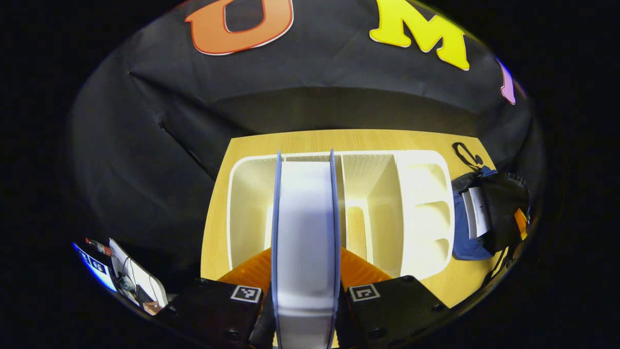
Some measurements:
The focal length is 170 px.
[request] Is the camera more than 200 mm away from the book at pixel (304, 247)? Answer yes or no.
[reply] no
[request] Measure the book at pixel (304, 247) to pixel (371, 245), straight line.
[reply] The distance is about 269 mm.
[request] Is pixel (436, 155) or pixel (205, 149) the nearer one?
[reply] The nearer one is pixel (436, 155).
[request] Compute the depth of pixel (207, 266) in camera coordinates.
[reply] Maybe 280 mm.
